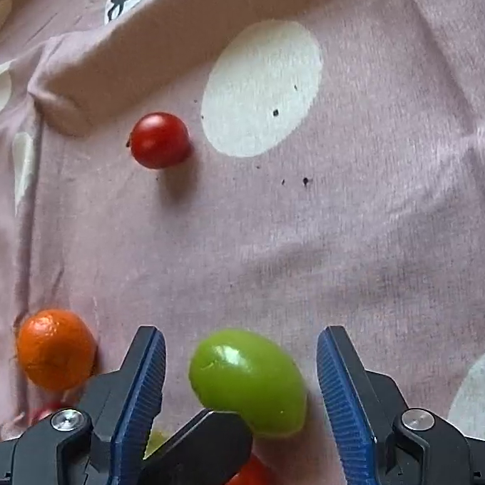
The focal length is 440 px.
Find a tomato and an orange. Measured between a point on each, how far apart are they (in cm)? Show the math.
Tomato: at (157, 142), depth: about 20.1 cm
Orange: at (55, 341), depth: about 19.9 cm
Gap in the image plane: about 11.0 cm
Depth gap = 20.1 - 19.9 = 0.2 cm
Total distance = sqrt(gap in the image plane^2 + depth gap^2) = sqrt(11.0^2 + 0.2^2) = 11.0 cm
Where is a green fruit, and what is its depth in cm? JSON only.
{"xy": [237, 370], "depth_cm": 13.5}
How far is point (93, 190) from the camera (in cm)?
25.5
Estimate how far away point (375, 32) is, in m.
0.161
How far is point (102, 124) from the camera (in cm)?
26.3
